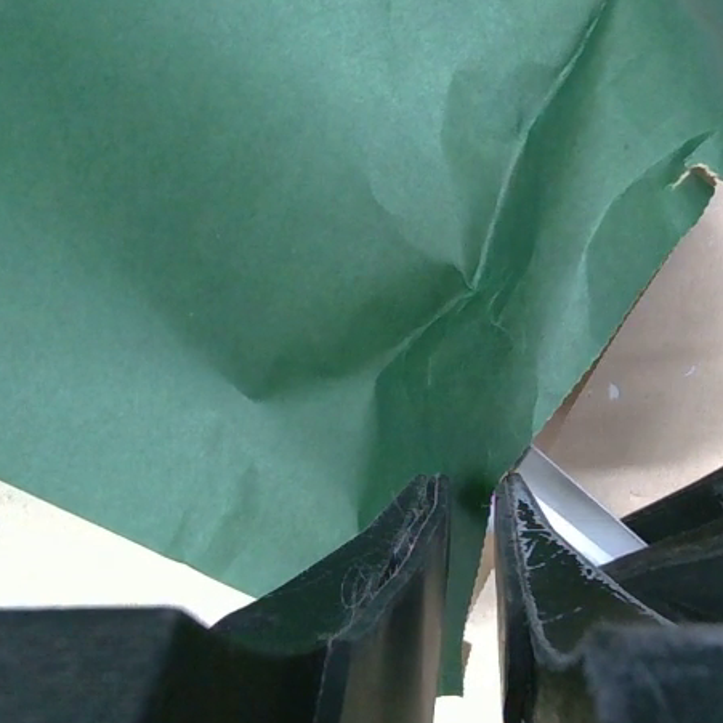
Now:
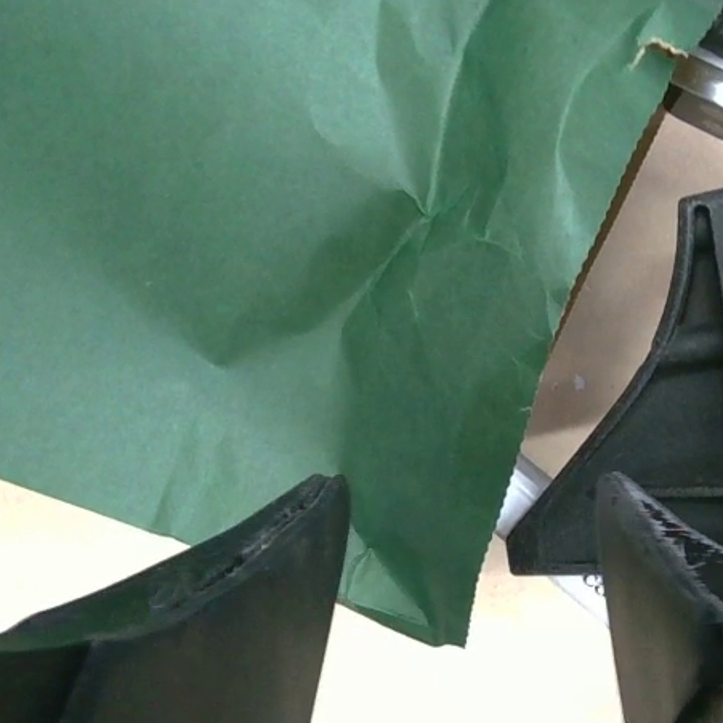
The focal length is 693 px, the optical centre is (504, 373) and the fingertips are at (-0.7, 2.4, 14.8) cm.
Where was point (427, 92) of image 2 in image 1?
[487, 170]
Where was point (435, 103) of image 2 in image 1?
[494, 181]
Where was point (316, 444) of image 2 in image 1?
[339, 485]
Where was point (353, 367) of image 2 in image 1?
[380, 418]
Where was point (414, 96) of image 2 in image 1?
[473, 174]
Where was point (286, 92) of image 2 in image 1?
[347, 155]
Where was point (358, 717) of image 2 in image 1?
out of view
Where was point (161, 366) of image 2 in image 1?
[194, 393]
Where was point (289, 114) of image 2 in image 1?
[347, 177]
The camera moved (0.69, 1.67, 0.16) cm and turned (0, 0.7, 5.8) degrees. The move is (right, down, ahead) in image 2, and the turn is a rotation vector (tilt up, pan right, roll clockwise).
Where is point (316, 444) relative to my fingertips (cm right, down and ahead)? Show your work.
Match in image 1: (339, 485)
Lens distortion: small
Without the rotation = (339, 485) rotated by (0, -0.7, -5.8) degrees = (342, 502)
Shift in y = 502 − 444 = 58 px
Pixels from centre = 502 − 373 = 129 px
Depth = (focal length × move down − pixels from centre × move ahead) / shift = (693 × 1.67 − 129 × 0.16) / 58 = (1157.31 − 20.64) / 58 = 1136.67 / 58 = 19.6 cm
Right of the camera = (x − centre x) × depth / focal length = (316 − 504) × 19.6 / 693 = -5.3 cm
Down from the camera = (y − centre y) × depth / focal length = (444 − 373) × 19.6 / 693 = 2.0 cm
Offset = (right, down, depth) − fingertips = (-5.3, 2.0, 19.6) − (-0.7, 2.4, 14.8) = (-4.6, -0.4, 4.8) cm
Would the fingertips close on that exact spot? no
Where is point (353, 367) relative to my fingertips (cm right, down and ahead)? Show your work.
Match in image 1: (380, 418)
Lens distortion: small
Without the rotation = (380, 418) rotated by (0, -0.7, -5.8) degrees = (376, 431)
Shift in y = 431 − 367 = 64 px
Pixels from centre = 431 − 373 = 58 px
Depth = (focal length × move down − pixels from centre × move ahead) / shift = (693 × 1.67 − 58 × 0.16) / 64 = (1157.31 − 9.28) / 64 = 1148.03 / 64 = 17.9 cm
Right of the camera = (x − centre x) × depth / focal length = (353 − 504) × 17.9 / 693 = -3.9 cm
Down from the camera = (y − centre y) × depth / focal length = (367 − 373) × 17.9 / 693 = -0.2 cm
Offset = (right, down, depth) − fingertips = (-3.9, -0.2, 17.9) − (-0.7, 2.4, 14.8) = (-3.2, -2.6, 3.1) cm
Would the fingertips close on that exact spot? no
